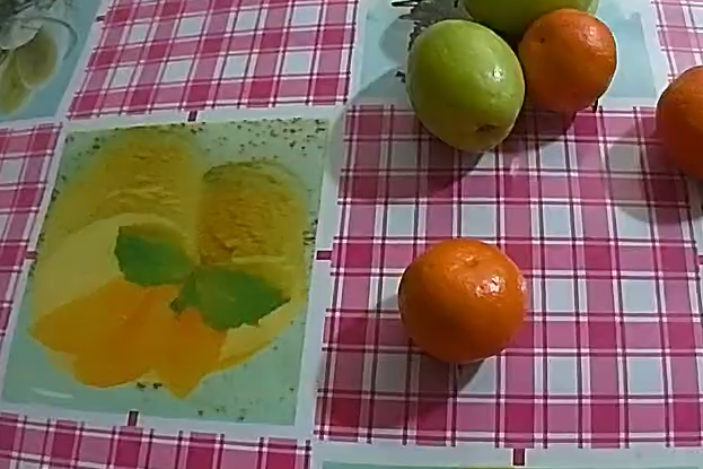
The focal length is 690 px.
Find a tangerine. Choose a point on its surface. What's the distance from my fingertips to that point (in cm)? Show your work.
Where the fingertips would meet: at (371, 453), depth ≈ 13.1 cm
Tangerine: at (458, 289), depth ≈ 18.8 cm
Forward = object depth − fingertip depth = 18.8 − 13.1 = 5.7 cm
Right of the fingertips ≈ 2.3 cm
Down from the fingertips ≈ -3.0 cm
Distance = √(forward² + right² + down²) = √(5.7² + 2.3² + (-3.0)²) = 6.8 cm
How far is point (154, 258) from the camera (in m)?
0.240
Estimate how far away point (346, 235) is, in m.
0.234
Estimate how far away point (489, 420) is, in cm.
20.2
